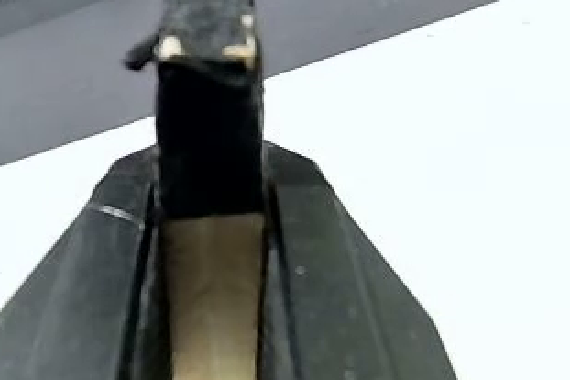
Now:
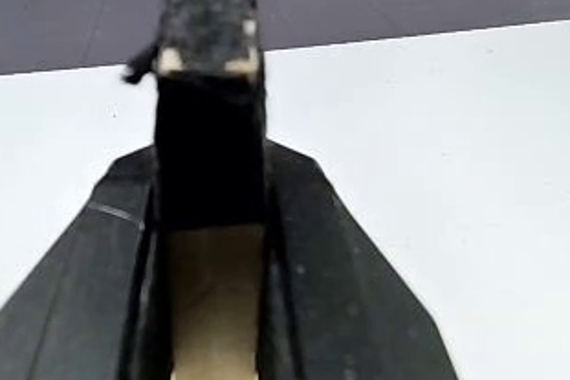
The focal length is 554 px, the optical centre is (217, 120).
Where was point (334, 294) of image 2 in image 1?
on the gripper
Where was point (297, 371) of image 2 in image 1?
on the gripper
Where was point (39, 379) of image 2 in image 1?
on the gripper
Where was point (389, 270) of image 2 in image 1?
on the gripper
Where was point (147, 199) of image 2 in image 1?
on the gripper
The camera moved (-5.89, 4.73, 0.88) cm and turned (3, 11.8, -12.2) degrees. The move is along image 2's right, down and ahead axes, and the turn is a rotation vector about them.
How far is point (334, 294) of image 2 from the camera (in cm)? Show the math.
In image 1: it moves with the camera, so can't triangulate
Depth ≈ 5.8 cm
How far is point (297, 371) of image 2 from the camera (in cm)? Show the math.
In image 1: it moves with the camera, so can't triangulate
Depth ≈ 5.2 cm
